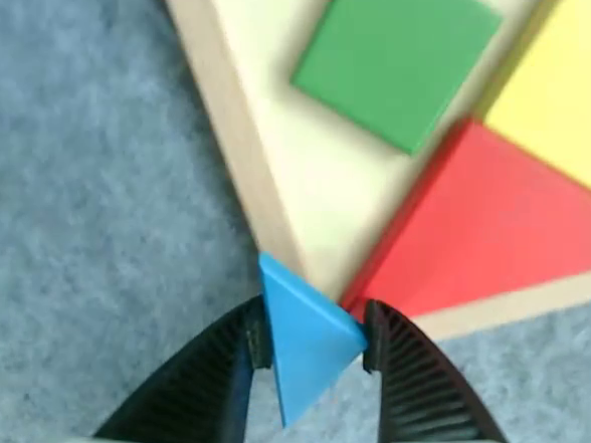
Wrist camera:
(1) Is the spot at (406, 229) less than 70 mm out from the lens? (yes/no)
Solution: No.
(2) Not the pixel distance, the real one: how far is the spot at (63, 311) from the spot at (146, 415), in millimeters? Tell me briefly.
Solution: Estimated: 71 mm.
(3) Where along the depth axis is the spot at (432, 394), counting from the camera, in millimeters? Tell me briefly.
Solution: I'd say 88 mm.
